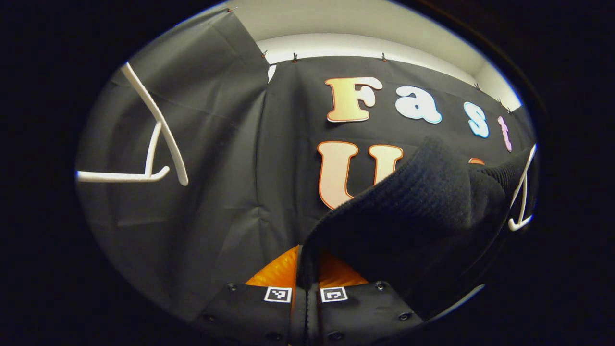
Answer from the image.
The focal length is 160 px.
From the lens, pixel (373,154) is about 0.539 m away.
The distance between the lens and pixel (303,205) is 0.660 m.
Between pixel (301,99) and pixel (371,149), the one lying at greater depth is pixel (301,99).
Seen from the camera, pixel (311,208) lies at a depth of 0.644 m.
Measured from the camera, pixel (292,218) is 0.679 m away.
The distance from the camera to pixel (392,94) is 0.533 m.
